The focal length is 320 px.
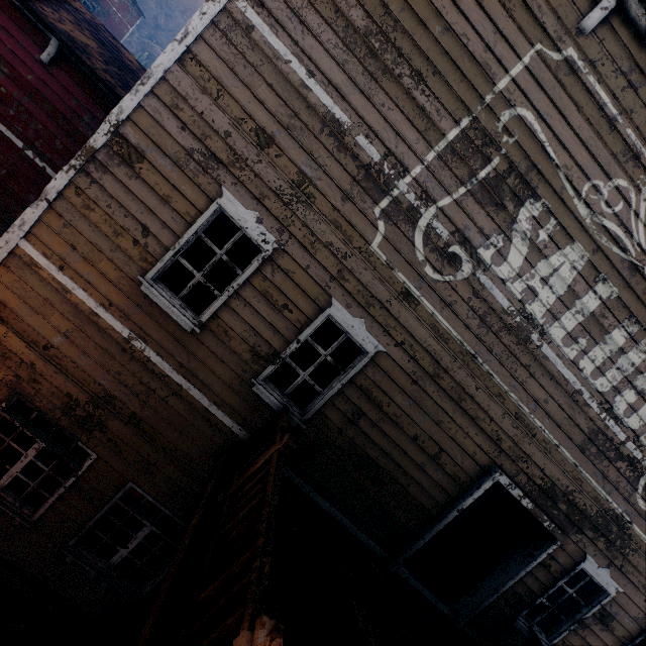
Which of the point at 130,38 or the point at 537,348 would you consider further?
the point at 130,38

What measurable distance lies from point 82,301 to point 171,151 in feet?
7.49

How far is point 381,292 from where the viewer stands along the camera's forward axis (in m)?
4.46

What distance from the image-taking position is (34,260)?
13.8 feet

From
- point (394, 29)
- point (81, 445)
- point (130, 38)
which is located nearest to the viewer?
point (394, 29)

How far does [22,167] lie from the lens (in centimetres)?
663

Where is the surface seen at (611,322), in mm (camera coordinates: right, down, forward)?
(4207, -7, 4715)

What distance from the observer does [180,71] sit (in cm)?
390

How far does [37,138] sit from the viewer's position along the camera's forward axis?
258 inches

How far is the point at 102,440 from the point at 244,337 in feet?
8.40

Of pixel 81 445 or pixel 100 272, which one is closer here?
pixel 100 272

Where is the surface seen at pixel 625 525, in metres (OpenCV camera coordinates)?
(4.98, 3.33, 5.32)

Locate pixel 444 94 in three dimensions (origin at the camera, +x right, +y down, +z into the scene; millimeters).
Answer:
(1542, -2898, 4094)

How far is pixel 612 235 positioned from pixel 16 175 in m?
10.7

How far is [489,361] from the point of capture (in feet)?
15.5

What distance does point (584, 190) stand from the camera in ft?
14.4

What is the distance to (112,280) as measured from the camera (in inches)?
168

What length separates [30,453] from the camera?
467 centimetres

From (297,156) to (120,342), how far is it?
343 cm

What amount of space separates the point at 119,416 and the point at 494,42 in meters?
6.99

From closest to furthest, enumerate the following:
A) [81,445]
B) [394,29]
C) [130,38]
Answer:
1. [394,29]
2. [81,445]
3. [130,38]

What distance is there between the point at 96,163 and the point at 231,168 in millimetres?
1673

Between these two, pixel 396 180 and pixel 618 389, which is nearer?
pixel 396 180
